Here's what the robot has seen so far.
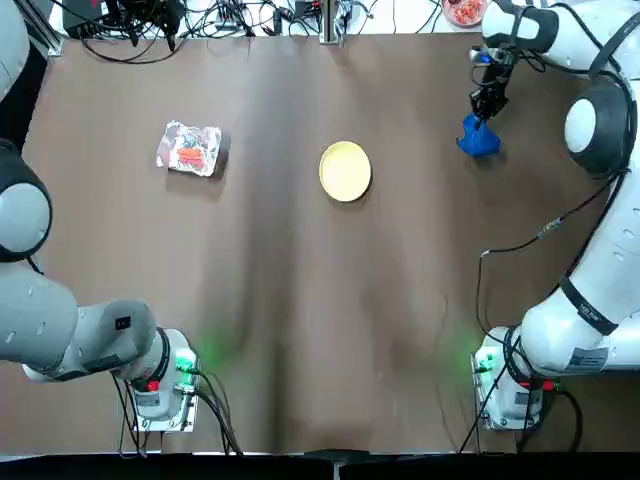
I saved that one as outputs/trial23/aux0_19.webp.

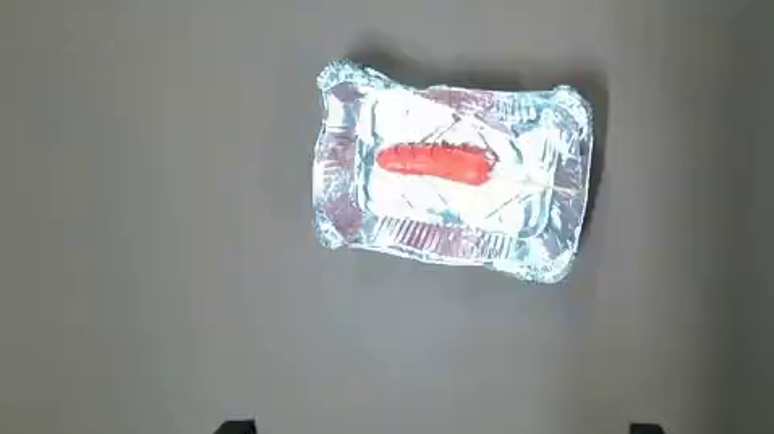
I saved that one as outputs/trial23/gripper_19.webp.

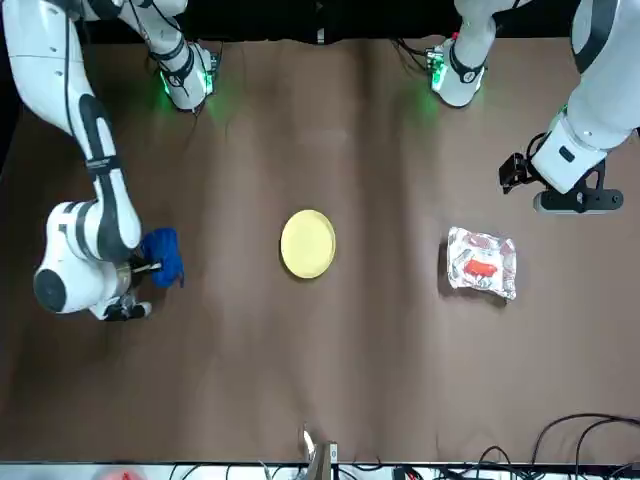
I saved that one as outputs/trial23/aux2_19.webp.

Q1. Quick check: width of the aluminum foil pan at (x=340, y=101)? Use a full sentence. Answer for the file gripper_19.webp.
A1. The width of the aluminum foil pan at (x=340, y=101) is 14.6cm.

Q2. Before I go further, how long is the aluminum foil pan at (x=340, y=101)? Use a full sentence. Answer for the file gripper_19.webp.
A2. The actual length of the aluminum foil pan at (x=340, y=101) is close to 23.3cm.

